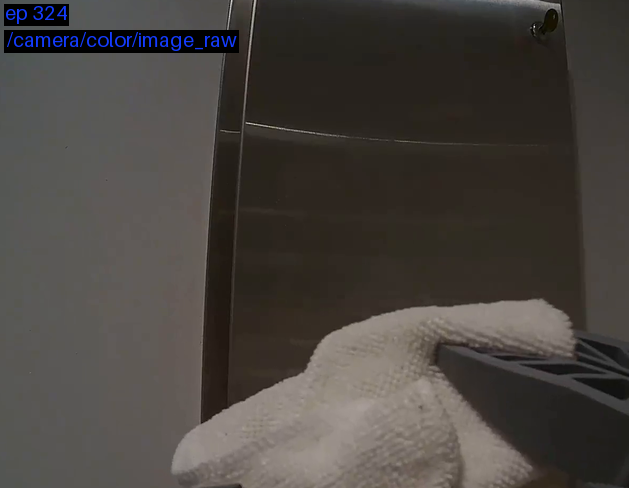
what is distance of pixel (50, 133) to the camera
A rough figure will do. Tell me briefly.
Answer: Looking through the camera, pixel (50, 133) is about 45 cm away.
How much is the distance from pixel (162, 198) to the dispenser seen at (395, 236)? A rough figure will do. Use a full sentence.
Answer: The distance of pixel (162, 198) from the dispenser seen at (395, 236) is about 20 cm.
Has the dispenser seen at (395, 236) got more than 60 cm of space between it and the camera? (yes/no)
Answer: No.
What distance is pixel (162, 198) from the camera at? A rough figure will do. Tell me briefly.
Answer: Pixel (162, 198) is at a depth of 45 cm.
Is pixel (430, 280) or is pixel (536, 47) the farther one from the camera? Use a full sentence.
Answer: In terms of distance to the camera, between pixel (430, 280) and pixel (536, 47) the larger belongs to pixel (536, 47).
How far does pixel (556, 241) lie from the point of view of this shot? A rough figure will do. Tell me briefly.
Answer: Measured from the camera, pixel (556, 241) is 45 cm away.
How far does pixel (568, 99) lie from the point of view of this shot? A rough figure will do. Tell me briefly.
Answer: In camera coordinates, pixel (568, 99) has a depth of 50 cm.
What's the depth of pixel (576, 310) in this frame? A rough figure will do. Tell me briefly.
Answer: The photo places pixel (576, 310) at a depth of 43 cm.
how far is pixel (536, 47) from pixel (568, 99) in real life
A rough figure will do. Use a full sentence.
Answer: The segment joining pixel (568, 99) and pixel (536, 47) has a length of 6 cm.
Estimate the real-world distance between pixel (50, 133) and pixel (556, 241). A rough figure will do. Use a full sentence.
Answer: A straight line from pixel (50, 133) to pixel (556, 241) would be 45 cm long.
